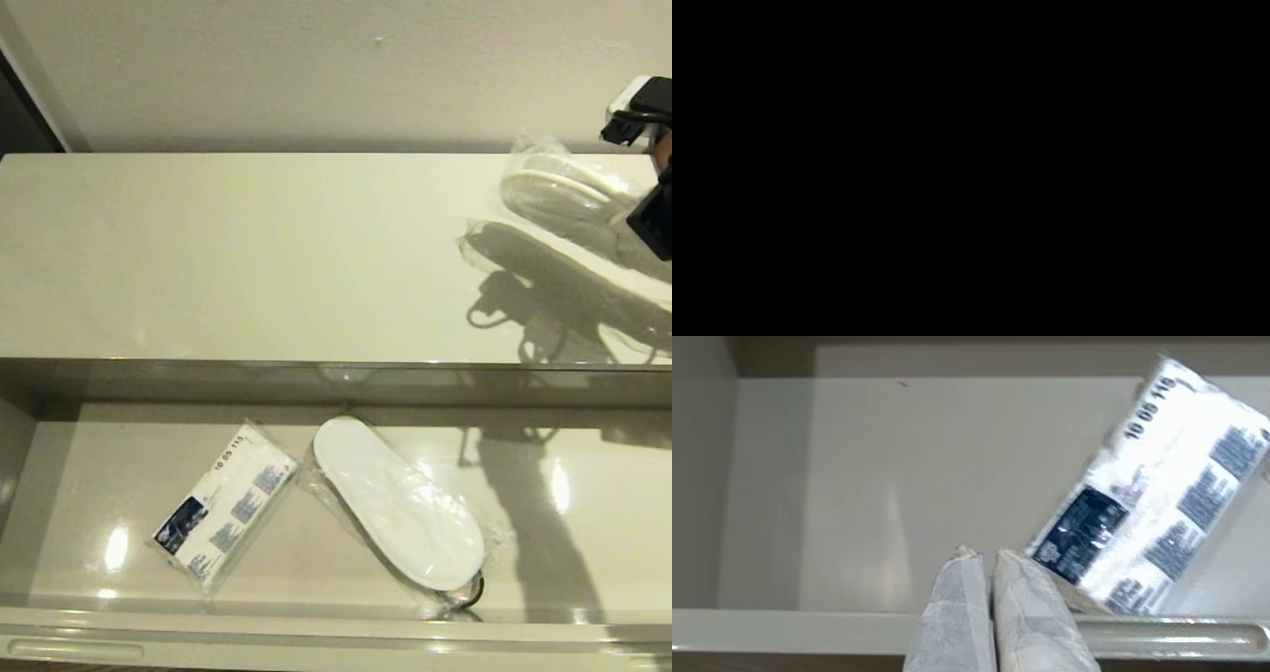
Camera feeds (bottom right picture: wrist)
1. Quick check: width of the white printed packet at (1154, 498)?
~3.6 in
